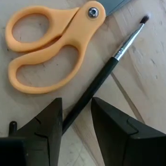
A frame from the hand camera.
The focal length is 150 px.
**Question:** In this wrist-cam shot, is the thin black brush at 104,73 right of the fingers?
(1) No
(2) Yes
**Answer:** (2) Yes

